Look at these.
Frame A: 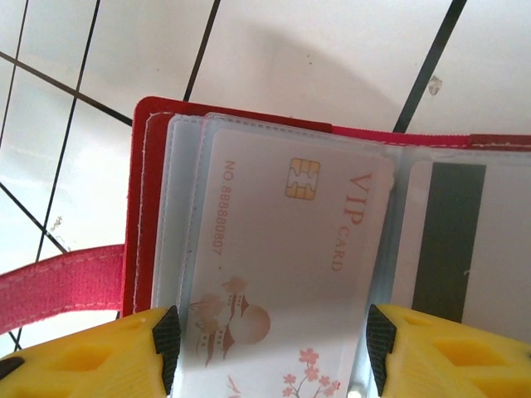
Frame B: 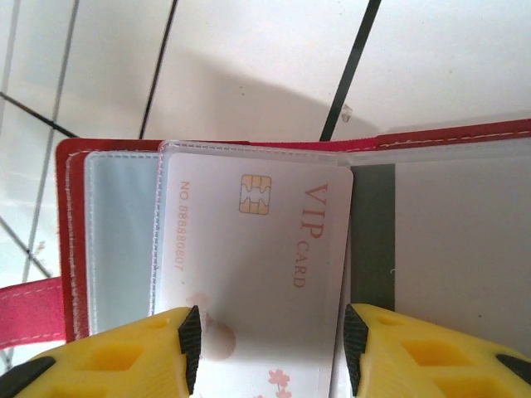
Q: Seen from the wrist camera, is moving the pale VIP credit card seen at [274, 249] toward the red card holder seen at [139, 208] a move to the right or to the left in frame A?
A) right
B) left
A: B
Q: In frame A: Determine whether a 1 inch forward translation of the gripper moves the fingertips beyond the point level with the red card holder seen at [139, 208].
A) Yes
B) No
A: A
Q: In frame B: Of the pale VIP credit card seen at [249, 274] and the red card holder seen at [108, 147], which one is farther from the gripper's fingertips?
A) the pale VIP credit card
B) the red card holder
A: B
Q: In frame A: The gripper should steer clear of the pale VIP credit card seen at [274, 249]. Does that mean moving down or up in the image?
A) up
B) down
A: B
